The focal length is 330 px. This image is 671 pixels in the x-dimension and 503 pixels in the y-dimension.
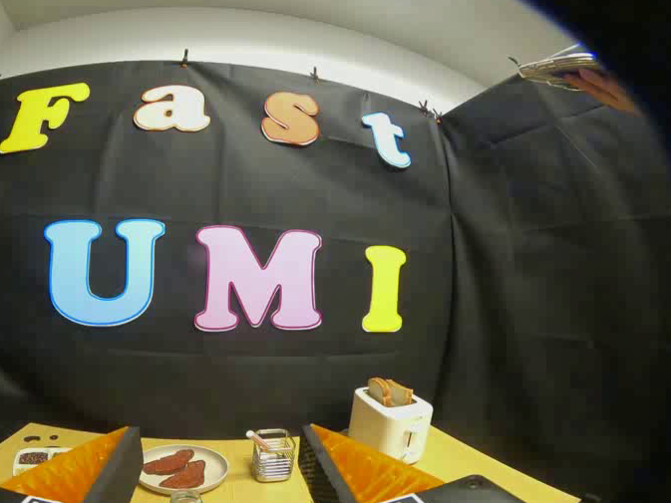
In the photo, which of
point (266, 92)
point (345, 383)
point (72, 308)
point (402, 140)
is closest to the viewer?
point (72, 308)

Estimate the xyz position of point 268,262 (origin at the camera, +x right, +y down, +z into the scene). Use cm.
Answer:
(-17.6, 3.3, 85.7)

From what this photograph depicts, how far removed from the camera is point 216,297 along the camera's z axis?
764mm

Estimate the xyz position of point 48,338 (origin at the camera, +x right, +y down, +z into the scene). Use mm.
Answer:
(-674, 223, 530)

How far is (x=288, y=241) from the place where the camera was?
0.899 meters

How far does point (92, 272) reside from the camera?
62.2 centimetres

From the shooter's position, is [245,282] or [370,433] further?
[245,282]

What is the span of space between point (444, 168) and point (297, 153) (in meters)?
0.708

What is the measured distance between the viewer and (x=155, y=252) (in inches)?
28.11

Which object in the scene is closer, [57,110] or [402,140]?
[57,110]

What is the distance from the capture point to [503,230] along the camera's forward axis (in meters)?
1.146

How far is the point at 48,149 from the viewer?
616 mm

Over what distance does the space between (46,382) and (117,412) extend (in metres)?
0.211

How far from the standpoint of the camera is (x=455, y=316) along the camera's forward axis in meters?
1.235

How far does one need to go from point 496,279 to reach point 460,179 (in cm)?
49.7

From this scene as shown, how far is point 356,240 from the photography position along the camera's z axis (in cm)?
102.6

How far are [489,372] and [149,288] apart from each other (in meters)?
1.184
